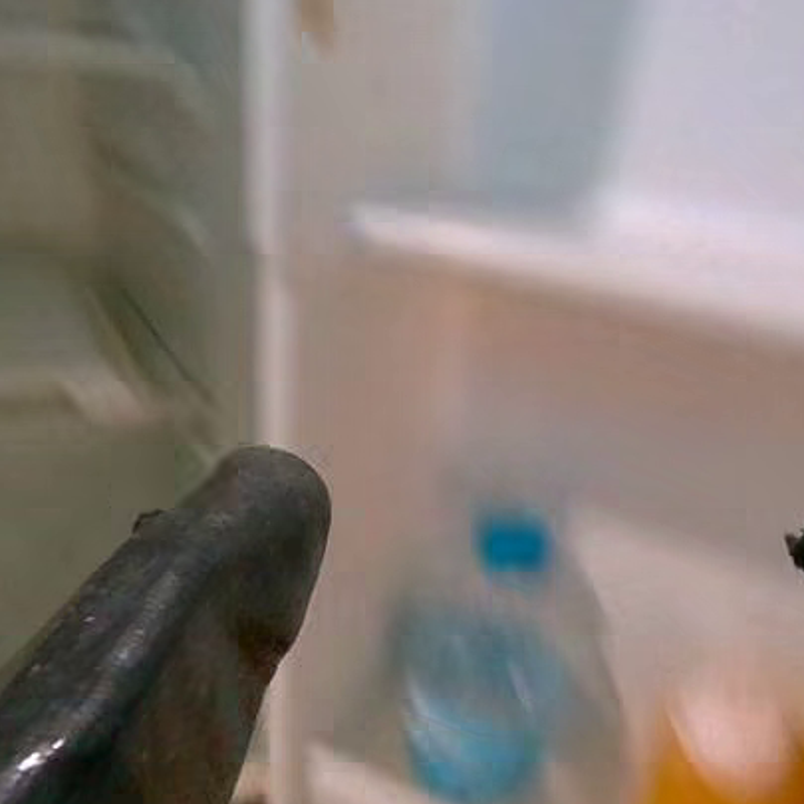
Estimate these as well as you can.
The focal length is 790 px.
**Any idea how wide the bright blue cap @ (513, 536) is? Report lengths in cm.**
About 2.7 centimetres across.

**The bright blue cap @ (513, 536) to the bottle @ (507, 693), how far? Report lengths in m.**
~0.060 metres

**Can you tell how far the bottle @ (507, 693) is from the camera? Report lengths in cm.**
The camera is 29.3 centimetres from the bottle @ (507, 693).

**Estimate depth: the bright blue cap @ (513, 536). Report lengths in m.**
About 0.282 metres.

